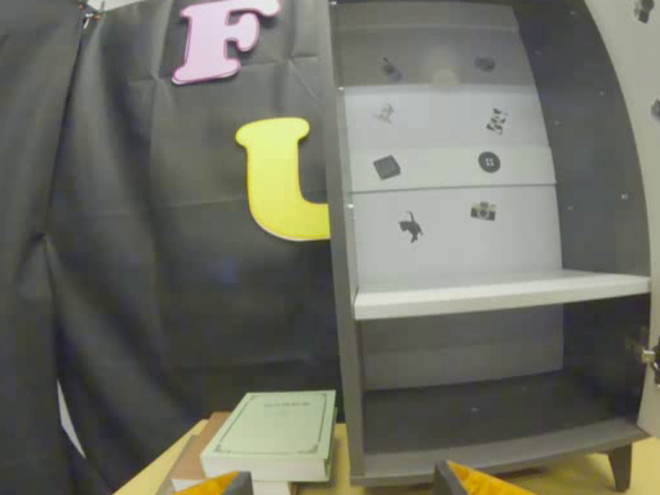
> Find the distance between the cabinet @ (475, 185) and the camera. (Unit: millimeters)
688 millimeters
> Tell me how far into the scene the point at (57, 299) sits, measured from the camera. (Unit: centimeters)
90.8 centimeters
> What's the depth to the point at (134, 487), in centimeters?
54.5 centimeters
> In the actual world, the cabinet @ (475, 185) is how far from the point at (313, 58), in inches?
23.4 inches
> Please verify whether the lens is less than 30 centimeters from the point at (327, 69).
nope
